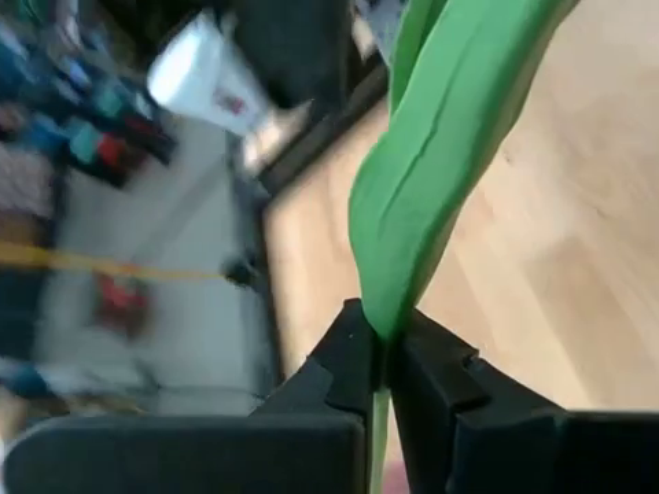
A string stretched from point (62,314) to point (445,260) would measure 406 cm.
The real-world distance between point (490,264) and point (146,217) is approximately 375 cm.
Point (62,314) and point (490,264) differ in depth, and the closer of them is point (490,264).
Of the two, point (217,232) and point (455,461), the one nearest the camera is point (455,461).
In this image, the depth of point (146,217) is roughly 373 cm.
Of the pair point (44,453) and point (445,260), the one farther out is point (445,260).
